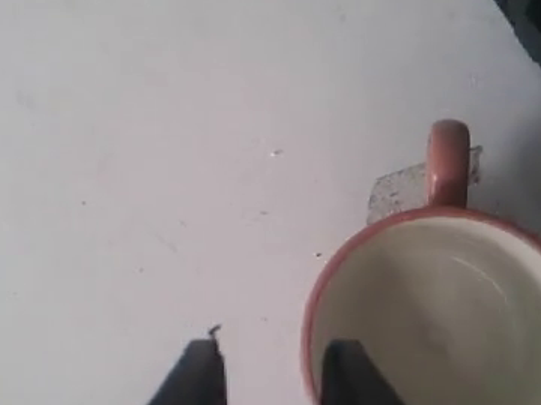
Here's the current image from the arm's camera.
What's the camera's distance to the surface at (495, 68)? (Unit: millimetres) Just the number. 306
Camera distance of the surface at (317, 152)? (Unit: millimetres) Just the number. 314
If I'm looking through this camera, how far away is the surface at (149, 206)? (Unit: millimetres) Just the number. 324
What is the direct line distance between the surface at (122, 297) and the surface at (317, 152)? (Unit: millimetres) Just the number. 105
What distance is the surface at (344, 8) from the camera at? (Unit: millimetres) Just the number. 321
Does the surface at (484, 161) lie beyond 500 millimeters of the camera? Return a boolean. False
